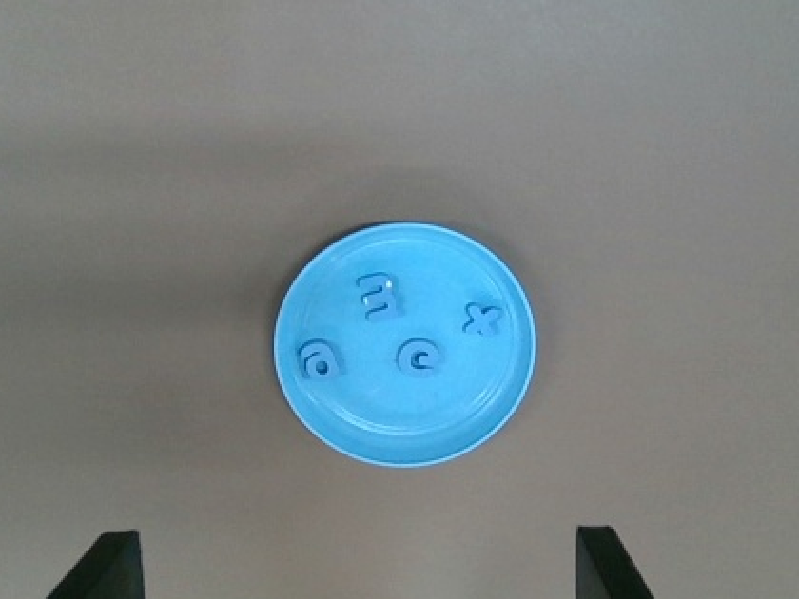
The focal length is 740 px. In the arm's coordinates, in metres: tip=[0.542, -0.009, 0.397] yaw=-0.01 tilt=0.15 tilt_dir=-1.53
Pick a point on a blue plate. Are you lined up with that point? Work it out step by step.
Blue plate: pixel (406, 341)
Spot straight below the gripper: (383, 210)
Offset right in the picture: about 0.016 m
Offset up in the picture: about -0.104 m
Picture right, in the arm's axes = (cos(yaw), sin(yaw)) = (cos(-0.01), sin(-0.01)) = (1.000, -0.010)
Picture up, in the arm's axes = (-sin(yaw), cos(yaw)) = (0.010, 1.000)
Move = offset right * picture right + offset up * picture up = 0.016 * (1.000, -0.010) + (-0.104) * (0.010, 1.000) = (0.015, -0.104) m
Goal = tip + move = (0.542, -0.009) + (0.015, -0.104) = (0.557, -0.113) m
Length of the move = sqrt(0.015^2 + (-0.104)^2) = 0.105 m
Lined up (within 0.02 m)? 0.105 >= 0.02, so no
